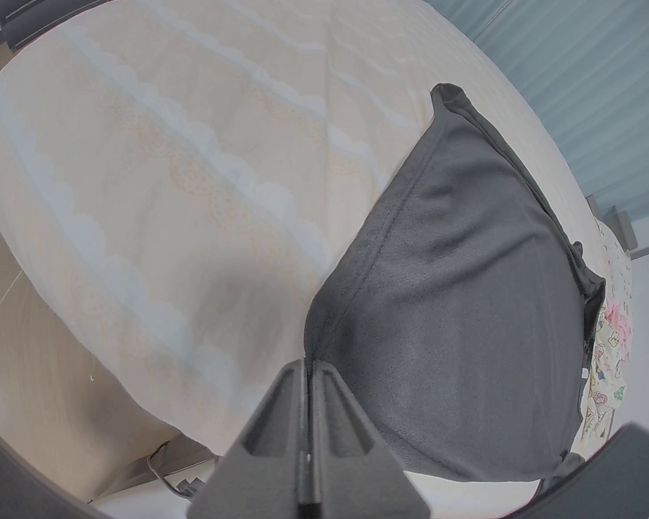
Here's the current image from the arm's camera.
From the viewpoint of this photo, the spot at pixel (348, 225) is 5.3 inches away.
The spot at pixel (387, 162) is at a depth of 6.4 inches.
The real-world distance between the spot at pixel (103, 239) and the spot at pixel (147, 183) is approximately 1.3 inches.
